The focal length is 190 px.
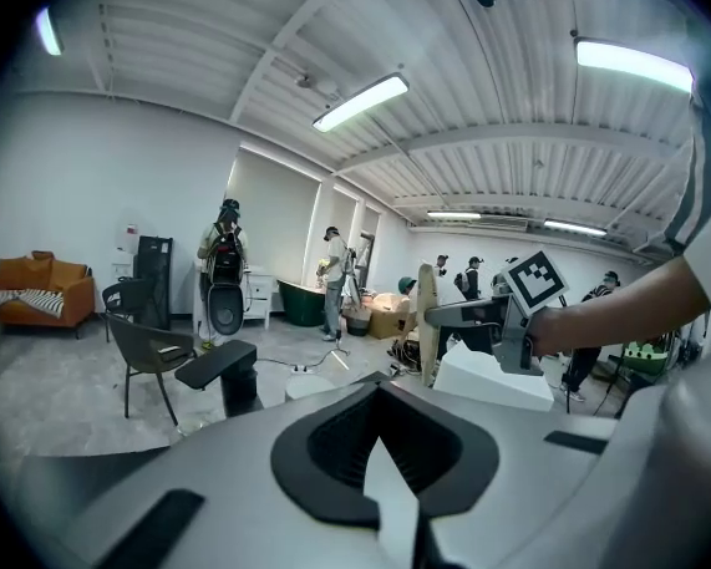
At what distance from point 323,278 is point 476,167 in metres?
3.203

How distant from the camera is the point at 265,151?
2.426 meters

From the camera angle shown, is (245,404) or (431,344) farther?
(431,344)

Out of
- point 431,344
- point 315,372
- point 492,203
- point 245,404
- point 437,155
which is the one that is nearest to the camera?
point 245,404

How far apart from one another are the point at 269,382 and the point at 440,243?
4754 mm

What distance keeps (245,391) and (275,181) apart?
10.839 feet

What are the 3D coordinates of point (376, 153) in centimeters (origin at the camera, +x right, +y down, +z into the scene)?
(28.5, -196.7, 249.6)

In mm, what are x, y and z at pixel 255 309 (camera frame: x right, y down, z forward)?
(-1339, 324, 2374)

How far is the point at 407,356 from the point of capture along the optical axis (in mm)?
2126

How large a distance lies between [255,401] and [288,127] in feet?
10.583

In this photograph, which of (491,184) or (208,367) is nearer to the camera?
(208,367)

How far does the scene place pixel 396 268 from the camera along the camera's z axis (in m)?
5.036

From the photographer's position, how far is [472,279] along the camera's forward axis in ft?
10.392

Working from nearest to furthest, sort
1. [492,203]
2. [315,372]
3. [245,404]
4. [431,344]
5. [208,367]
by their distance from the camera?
[208,367], [245,404], [431,344], [315,372], [492,203]

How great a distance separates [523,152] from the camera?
152.2cm

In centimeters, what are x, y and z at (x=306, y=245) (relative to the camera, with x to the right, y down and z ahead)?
(-89.2, -70.9, 338.7)

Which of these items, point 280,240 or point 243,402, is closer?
point 243,402

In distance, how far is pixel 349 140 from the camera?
2.394 metres

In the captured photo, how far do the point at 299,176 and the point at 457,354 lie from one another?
3453 millimetres

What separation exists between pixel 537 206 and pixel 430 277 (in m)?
3.708

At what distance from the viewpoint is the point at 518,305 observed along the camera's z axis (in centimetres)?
17.3

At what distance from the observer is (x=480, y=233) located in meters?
3.798

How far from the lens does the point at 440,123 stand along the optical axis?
1660mm
